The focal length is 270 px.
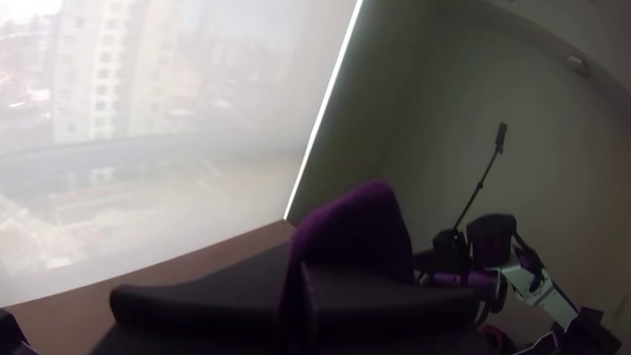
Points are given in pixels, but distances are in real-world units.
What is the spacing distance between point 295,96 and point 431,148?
1094mm

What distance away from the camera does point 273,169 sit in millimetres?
1059

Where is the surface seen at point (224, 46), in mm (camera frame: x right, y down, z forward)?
(-240, -359, 638)

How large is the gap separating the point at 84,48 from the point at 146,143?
12.37 inches

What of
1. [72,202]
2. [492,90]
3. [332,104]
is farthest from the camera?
[492,90]

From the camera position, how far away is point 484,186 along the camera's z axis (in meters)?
1.476

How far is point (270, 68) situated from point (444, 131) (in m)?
1.244

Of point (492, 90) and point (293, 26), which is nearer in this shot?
point (293, 26)

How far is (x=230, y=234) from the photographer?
106.8 centimetres

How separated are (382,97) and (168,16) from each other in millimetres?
1201

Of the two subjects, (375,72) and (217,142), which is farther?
(375,72)

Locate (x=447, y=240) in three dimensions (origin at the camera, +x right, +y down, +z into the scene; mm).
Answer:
(194, 91, 352)

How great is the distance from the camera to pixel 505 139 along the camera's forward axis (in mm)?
1351

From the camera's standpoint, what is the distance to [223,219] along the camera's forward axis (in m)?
0.988

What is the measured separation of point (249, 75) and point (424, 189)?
4.601ft

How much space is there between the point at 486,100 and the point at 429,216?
0.858 meters

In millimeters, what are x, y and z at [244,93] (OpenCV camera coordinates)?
(-214, -257, 773)

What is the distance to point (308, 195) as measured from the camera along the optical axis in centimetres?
136.9

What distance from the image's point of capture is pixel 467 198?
1552mm

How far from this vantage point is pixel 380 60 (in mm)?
1236

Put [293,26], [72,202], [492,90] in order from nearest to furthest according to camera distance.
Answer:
[72,202]
[293,26]
[492,90]

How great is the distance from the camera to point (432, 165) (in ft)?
5.442
